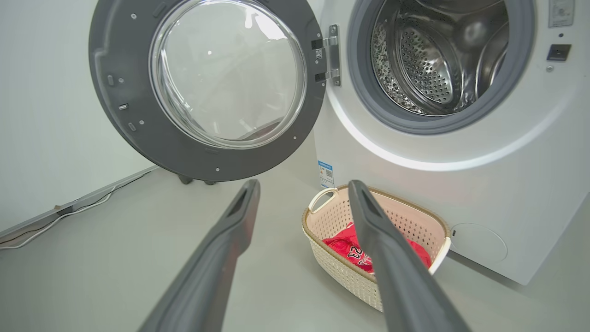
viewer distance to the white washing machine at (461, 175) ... 428 millimetres.
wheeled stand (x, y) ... Not in frame.
